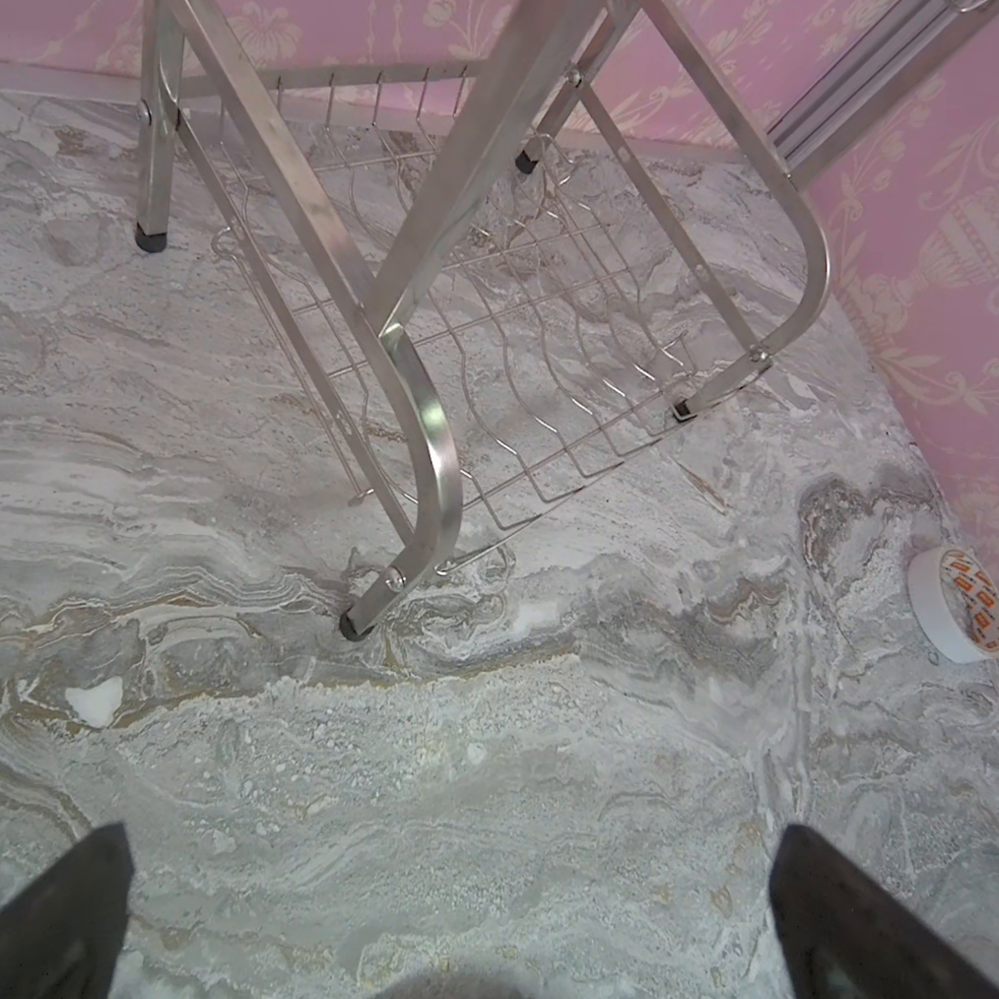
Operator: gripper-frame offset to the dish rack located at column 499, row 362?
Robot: Right 39 mm, down 45 mm, forward 376 mm
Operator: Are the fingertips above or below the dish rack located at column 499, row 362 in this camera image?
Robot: Below
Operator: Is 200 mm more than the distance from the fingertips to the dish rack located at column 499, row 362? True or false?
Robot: False
